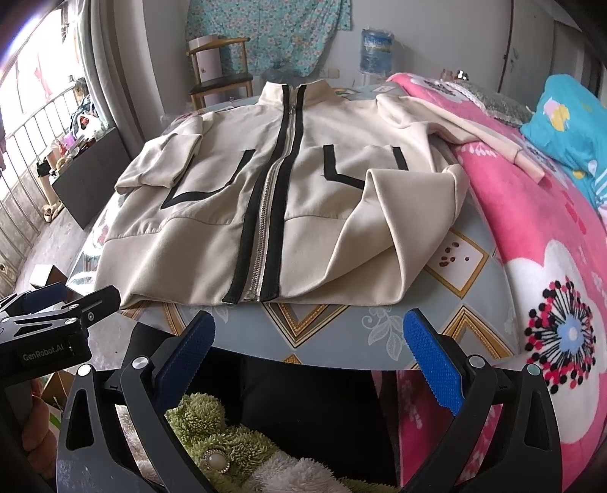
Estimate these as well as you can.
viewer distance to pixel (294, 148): 31.8 cm
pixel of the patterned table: (342, 326)
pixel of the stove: stove not found
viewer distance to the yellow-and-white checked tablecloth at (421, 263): not visible
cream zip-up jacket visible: yes
